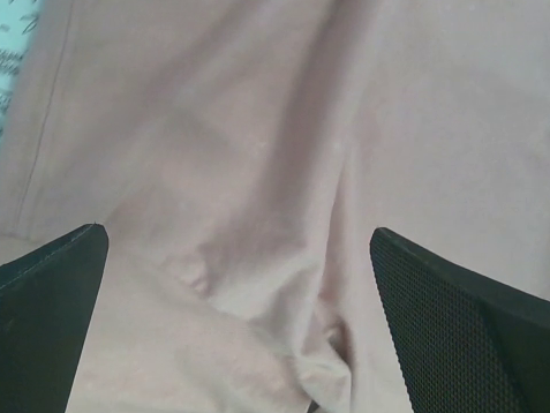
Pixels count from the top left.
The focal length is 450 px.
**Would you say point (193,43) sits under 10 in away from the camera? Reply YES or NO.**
YES

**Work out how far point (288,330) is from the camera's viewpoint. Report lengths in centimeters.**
27.6 cm.

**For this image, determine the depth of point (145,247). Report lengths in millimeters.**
I'd estimate 219 mm.

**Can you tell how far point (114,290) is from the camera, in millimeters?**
Maybe 221 mm.

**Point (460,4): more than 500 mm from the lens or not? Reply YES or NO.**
NO

